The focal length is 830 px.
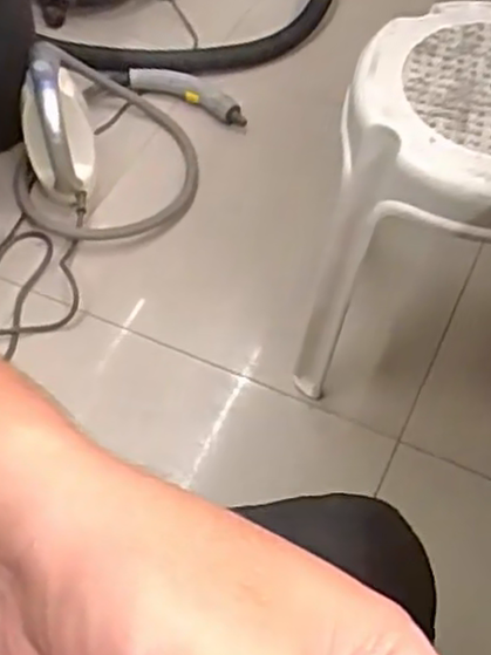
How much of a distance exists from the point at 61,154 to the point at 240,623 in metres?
1.222

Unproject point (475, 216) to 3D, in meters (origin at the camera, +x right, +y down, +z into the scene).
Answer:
(0.235, -0.113, 0.847)

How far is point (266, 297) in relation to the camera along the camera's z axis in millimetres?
1247

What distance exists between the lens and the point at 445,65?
912 mm

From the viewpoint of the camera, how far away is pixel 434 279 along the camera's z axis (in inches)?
50.35

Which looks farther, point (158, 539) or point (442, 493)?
point (442, 493)

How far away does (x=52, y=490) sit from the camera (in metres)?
0.208

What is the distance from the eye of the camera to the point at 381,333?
1252 mm

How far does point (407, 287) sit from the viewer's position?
50.36 inches

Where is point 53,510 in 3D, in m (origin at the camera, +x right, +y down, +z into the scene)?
(-0.047, 0.045, 0.203)

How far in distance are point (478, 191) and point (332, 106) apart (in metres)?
0.760

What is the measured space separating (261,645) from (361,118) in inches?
32.13

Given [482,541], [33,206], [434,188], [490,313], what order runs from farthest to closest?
[33,206]
[490,313]
[482,541]
[434,188]

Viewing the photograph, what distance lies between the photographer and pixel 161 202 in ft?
4.492

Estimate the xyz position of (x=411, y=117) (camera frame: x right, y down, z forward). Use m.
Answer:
(0.175, -0.219, 0.882)

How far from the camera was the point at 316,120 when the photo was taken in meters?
1.518

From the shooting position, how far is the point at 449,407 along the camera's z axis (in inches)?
46.65

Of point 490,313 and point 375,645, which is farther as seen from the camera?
point 490,313

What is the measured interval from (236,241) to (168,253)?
110mm

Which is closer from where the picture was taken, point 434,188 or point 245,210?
point 434,188

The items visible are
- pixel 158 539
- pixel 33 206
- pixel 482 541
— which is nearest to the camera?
pixel 158 539

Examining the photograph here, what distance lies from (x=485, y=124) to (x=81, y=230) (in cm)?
68.7

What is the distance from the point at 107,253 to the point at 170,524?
114.7 centimetres
